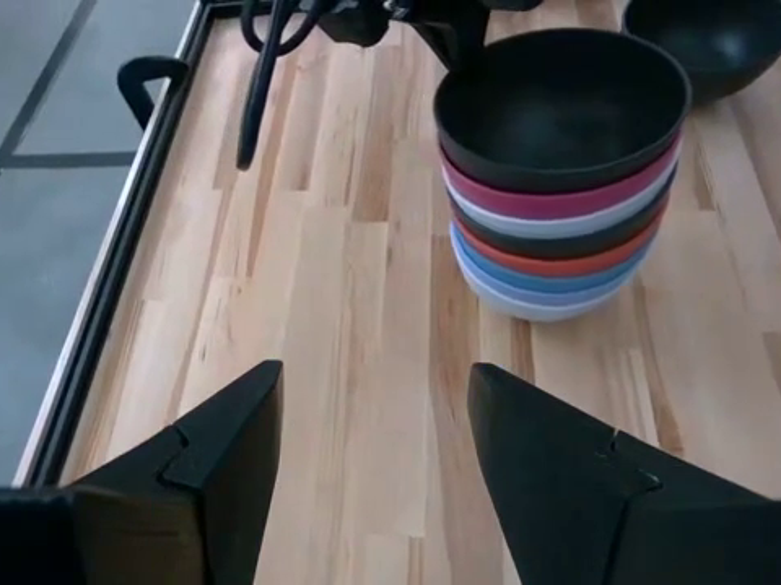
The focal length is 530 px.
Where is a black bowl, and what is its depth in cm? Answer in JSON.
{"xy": [563, 111], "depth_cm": 37.7}
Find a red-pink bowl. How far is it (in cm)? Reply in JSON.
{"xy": [526, 205], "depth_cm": 31.8}
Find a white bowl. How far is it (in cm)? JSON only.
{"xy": [578, 226], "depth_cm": 32.0}
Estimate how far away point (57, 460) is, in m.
0.47
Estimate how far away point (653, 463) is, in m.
0.07
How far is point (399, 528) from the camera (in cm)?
39.9
